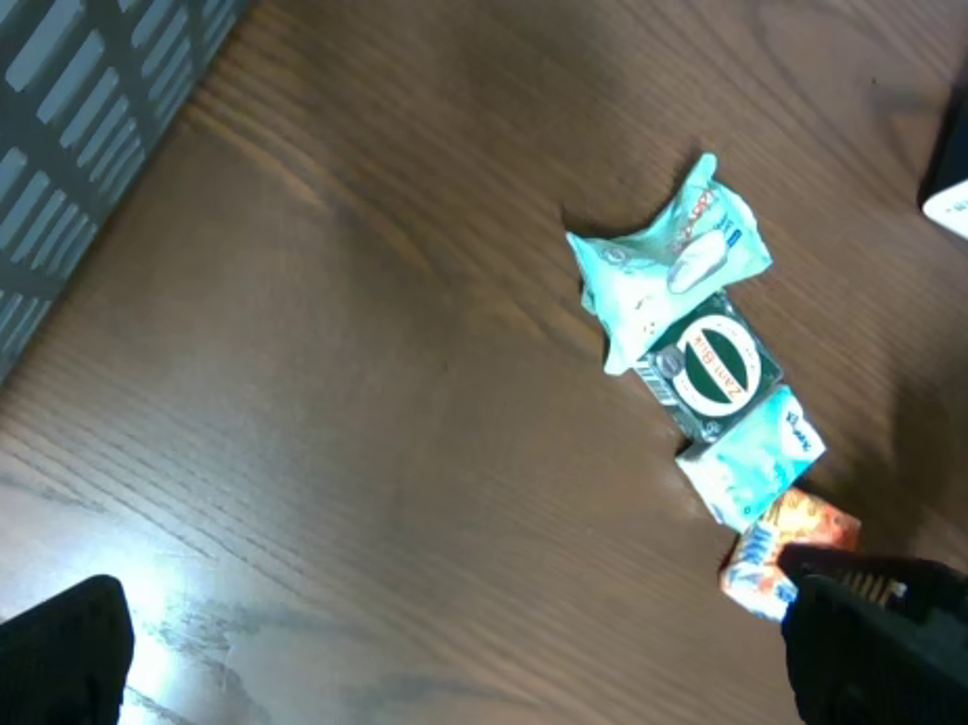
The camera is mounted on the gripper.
How far do the arm's fingertips sit from the teal packet at (653, 270)? Tell me briefly. -> The gap from the gripper tips to the teal packet at (653, 270) is around 29.0 cm.
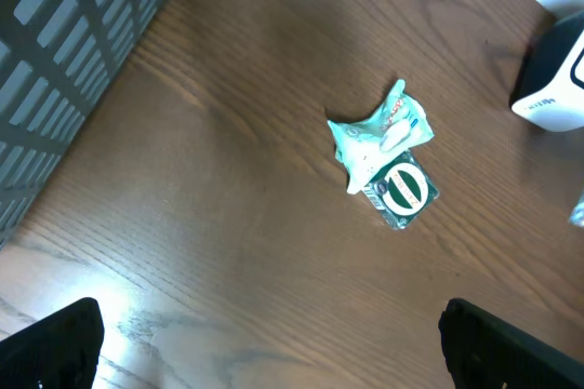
How far do the arm's fingertips sit from the teal packet at (401, 190)? Tell me briefly. -> The gap from the gripper tips to the teal packet at (401, 190) is around 31.7 cm.
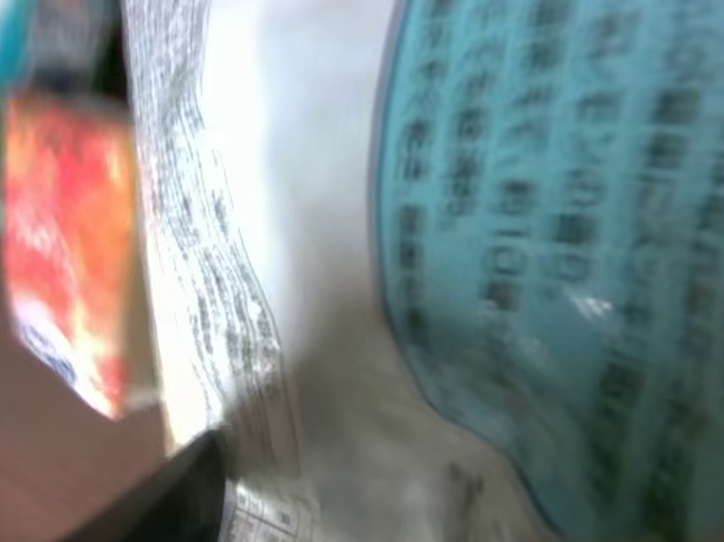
How far do the arm's fingertips sit from the bag at (422, 360)? Tell me briefly. -> The gap from the gripper tips to the bag at (422, 360) is around 4.1 cm.
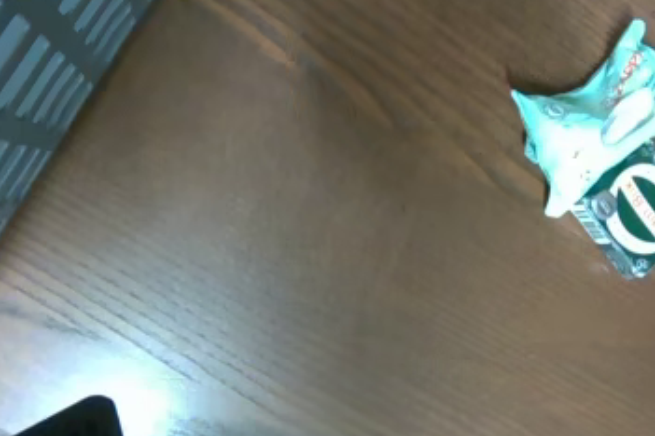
How far do the arm's fingertips sit from the teal packet at (639, 211)? Tell me briefly. -> The gap from the gripper tips to the teal packet at (639, 211) is around 31.7 cm.
